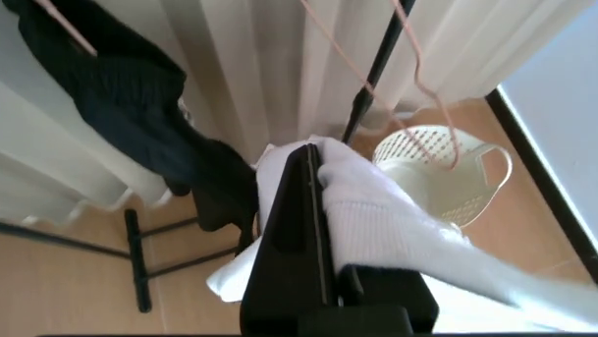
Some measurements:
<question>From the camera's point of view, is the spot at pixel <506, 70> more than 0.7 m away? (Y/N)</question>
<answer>Y.</answer>
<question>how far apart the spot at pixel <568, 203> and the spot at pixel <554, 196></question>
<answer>Straight line: 0.06 m.</answer>
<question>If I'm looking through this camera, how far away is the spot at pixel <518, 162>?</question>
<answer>Around 1.47 m.</answer>
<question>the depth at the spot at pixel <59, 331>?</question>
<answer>Somewhere near 1.11 m.</answer>
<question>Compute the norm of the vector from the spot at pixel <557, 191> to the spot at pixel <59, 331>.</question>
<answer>That's roughly 2.01 m.</answer>
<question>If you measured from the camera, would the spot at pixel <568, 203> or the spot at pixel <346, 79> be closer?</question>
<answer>Pretty sure it's the spot at pixel <346, 79>.</answer>
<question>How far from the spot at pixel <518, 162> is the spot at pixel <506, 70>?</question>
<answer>Roughly 0.43 m in a straight line.</answer>
